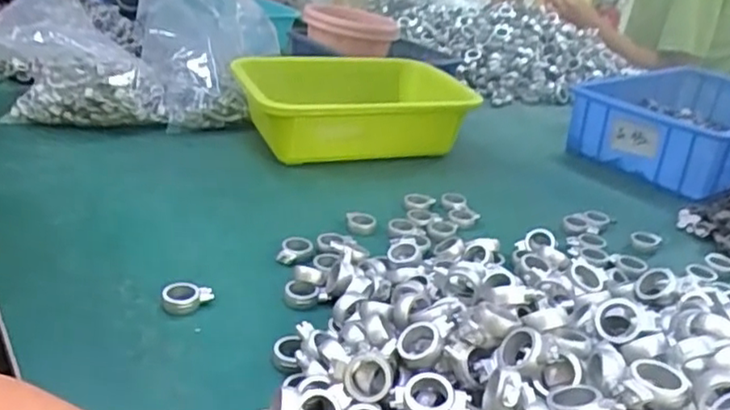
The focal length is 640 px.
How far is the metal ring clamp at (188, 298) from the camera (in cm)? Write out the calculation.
Edges: (161, 300), (215, 296)
Actual size ≈ 3.7 cm
Apparent size = √((215 − 161)² + (300 − 296)²) = 54 px
Distance = focal length × actual size ÷ apparent size = 640 × 3.7 ÷ 54 = 43.9 cm
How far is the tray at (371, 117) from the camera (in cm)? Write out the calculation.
Edges: (246, 100), (482, 100)
Actual size ≈ 28.2 cm
Apparent size = 482 − 246 = 236 px
Distance = focal length × actual size ÷ apparent size = 640 × 28.2 ÷ 236 = 76.5 cm
